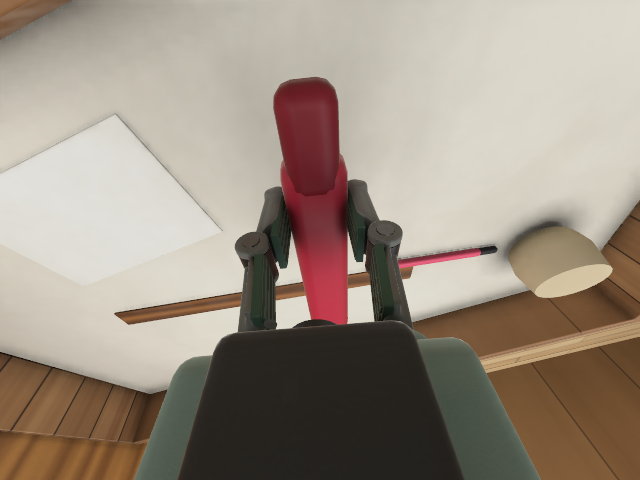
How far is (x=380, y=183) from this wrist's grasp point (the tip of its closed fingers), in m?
0.138

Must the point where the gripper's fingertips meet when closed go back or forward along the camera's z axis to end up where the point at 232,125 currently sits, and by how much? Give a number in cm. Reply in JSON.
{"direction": "forward", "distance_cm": 5.7}

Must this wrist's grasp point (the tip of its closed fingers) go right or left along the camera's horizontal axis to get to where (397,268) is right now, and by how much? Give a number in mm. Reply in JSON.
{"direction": "right", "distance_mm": 33}

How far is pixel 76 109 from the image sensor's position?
172mm

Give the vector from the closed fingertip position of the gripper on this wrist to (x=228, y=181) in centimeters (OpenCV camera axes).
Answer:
(-8.7, -4.1, 8.9)

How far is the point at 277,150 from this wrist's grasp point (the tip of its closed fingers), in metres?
0.107

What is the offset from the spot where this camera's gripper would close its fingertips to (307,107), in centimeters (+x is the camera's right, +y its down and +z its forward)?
(-0.3, -3.4, -4.9)

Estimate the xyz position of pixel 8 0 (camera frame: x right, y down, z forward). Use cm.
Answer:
(-15.3, -11.8, 11.5)

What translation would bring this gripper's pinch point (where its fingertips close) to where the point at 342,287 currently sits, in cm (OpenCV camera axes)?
(1.8, 4.9, 3.3)

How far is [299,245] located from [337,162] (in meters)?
0.055

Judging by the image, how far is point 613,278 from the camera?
1.269ft

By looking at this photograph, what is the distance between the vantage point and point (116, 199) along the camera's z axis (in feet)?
0.722

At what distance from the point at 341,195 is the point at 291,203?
0.084ft

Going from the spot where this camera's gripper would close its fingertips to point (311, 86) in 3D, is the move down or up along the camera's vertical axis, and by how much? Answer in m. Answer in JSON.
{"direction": "up", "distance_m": 0.041}

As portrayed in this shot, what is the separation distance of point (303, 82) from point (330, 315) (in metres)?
0.161

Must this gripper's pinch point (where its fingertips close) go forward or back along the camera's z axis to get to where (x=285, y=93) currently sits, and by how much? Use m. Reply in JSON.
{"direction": "back", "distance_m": 0.050}

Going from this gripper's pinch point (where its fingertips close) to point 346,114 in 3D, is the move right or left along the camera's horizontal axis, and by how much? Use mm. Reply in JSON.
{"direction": "right", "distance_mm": 24}

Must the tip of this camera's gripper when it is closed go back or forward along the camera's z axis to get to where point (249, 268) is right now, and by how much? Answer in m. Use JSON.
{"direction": "back", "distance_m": 0.042}

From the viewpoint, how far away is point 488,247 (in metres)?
0.339

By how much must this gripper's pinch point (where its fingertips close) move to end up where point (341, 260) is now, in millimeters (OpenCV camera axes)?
(15, 28, 13)
